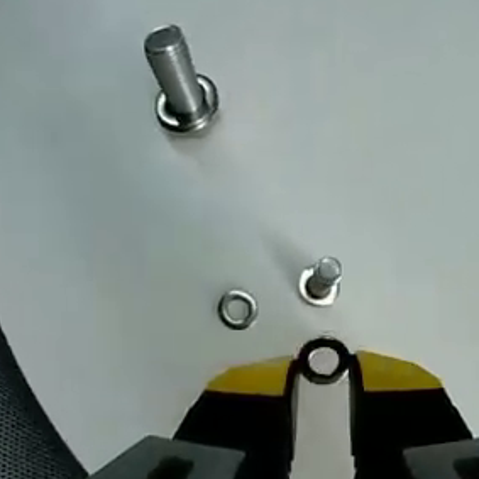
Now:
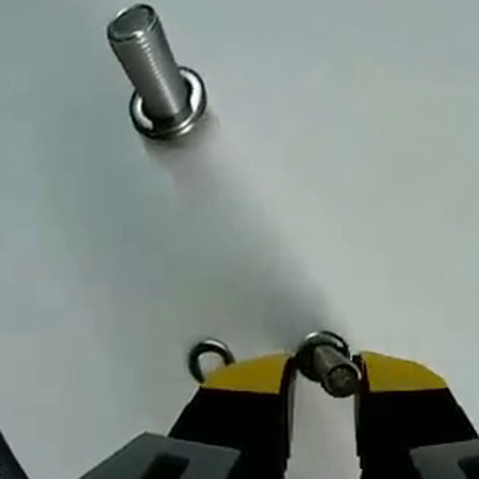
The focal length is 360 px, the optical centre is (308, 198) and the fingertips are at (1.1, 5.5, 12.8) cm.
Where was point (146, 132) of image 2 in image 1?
[169, 127]
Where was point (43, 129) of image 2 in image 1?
[71, 132]
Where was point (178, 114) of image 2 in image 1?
[196, 112]
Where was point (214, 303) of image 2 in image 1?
[236, 284]
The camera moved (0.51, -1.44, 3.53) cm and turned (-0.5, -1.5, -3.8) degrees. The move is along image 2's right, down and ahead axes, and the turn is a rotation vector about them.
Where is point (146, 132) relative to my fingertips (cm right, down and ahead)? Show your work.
Same point in image 1: (169, 127)
Lens distortion: too large to triangulate
Depth by eye ≈ 14.4 cm
Right of the camera ≈ -7.1 cm
Down from the camera ≈ -2.9 cm
From the fingertips = (right, down, depth) − fingertips = (-7.1, -2.9, 14.4) − (1.1, 5.5, 12.8) = (-8.2, -8.4, 1.6) cm
Between the fingers? no
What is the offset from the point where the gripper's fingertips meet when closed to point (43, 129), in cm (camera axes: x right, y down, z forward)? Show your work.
Same point in image 1: (71, 132)
Lens distortion: too large to triangulate
Depth by eye ≈ 15.5 cm
Right of the camera ≈ -14.6 cm
Down from the camera ≈ -3.8 cm
From the fingertips = (right, down, depth) − fingertips = (-14.6, -3.8, 15.5) − (1.1, 5.5, 12.8) = (-15.7, -9.3, 2.7) cm
Between the fingers? no
